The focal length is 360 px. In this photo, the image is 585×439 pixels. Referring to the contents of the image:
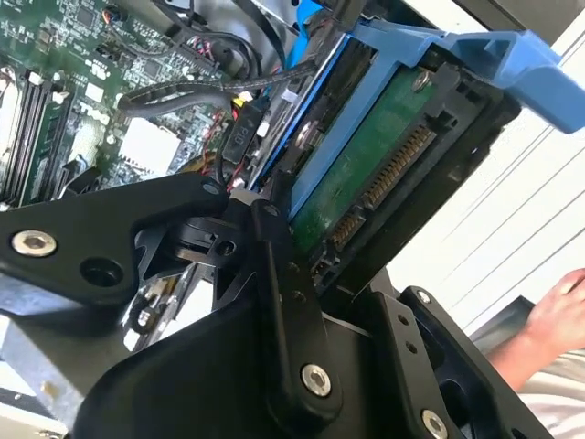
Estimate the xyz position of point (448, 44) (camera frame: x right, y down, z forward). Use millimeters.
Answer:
(41, -46, 94)

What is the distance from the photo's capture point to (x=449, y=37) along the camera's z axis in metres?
0.095

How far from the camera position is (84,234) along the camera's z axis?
0.074 meters

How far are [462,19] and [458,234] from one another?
0.281 m

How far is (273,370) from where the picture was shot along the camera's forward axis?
6.7 centimetres

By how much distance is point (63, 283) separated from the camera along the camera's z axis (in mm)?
63

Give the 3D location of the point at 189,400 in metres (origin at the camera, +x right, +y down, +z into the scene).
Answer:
(-0.017, 0.030, 0.060)

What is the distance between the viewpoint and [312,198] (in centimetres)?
12.9

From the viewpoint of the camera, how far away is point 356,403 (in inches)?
2.97

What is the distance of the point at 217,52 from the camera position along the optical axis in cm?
29.7

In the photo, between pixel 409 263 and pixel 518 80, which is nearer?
pixel 518 80

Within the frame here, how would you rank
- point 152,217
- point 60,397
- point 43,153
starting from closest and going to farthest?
point 60,397 < point 152,217 < point 43,153

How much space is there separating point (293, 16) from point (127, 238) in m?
0.185

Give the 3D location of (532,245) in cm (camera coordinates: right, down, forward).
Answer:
(26.3, 3.0, 39.1)

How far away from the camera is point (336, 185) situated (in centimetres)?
11.8

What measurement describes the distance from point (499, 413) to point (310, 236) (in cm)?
6.8

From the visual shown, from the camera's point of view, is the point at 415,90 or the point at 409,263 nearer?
the point at 415,90

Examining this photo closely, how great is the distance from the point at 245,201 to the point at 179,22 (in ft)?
0.747

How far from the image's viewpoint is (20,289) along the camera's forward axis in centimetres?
6.1

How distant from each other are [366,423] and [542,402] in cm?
71.0

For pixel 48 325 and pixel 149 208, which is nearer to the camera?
pixel 48 325

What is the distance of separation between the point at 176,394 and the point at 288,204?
0.279 ft

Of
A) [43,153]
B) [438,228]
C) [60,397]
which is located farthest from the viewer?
[438,228]
